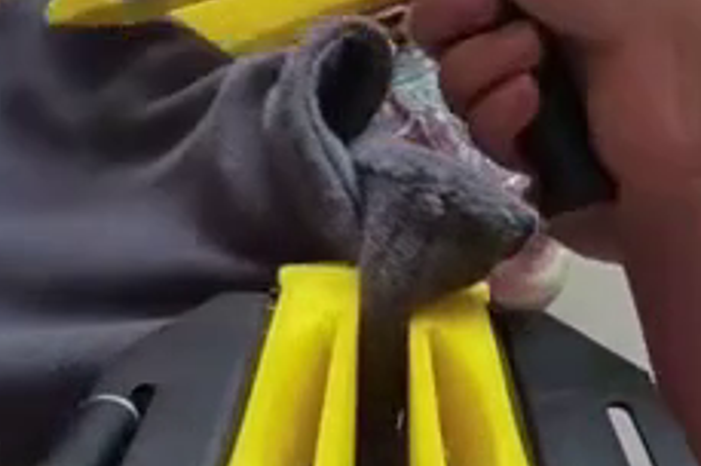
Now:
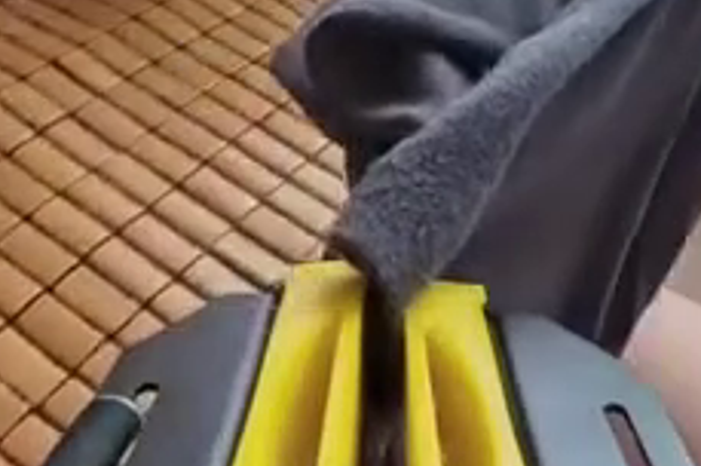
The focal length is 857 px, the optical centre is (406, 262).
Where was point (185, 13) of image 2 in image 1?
out of view
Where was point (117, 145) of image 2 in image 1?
out of view
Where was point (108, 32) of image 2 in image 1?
out of view
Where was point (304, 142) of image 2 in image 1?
out of view
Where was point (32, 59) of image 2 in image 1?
out of view
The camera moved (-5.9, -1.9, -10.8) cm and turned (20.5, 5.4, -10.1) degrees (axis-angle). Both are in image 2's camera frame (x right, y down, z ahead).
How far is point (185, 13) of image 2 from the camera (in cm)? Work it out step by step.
In image 1: out of view, so can't triangulate
Depth by eye ≈ 76.0 cm
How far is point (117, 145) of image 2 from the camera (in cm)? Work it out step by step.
In image 1: out of view, so can't triangulate
Depth by eye ≈ 63.0 cm
